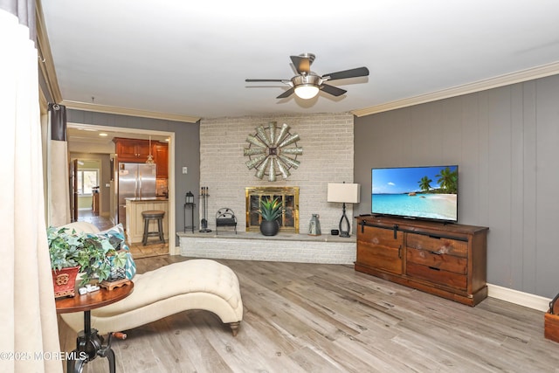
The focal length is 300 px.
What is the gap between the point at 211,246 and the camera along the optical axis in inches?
198

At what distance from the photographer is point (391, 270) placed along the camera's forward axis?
12.6 feet

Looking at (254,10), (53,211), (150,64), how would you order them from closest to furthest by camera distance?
(254,10)
(150,64)
(53,211)

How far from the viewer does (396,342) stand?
2408 mm

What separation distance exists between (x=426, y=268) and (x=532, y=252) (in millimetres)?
1009

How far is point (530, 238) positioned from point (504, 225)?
252mm

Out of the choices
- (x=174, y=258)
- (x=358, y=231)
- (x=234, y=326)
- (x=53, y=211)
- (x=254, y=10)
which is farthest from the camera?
(x=174, y=258)

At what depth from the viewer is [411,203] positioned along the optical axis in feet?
12.7

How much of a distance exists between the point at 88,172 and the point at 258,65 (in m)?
13.7

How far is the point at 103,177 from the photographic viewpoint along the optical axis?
10.9 metres

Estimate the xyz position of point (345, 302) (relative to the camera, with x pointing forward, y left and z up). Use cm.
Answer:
(318, -69, -122)

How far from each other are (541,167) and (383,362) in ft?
8.31

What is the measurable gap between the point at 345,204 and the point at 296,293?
6.59 ft

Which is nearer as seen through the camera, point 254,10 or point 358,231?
point 254,10

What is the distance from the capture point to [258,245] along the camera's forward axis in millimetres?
4887

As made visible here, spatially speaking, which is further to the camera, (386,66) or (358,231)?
(358,231)

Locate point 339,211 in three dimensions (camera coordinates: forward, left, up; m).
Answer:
(5.03, -1.00, -0.42)

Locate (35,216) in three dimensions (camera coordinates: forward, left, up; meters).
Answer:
(1.02, 0.82, -0.10)

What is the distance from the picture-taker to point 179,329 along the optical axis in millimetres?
2627

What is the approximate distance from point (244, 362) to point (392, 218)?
2770mm

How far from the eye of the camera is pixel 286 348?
2324mm

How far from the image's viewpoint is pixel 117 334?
2.46m

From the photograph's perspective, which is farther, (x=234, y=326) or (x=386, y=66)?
(x=386, y=66)
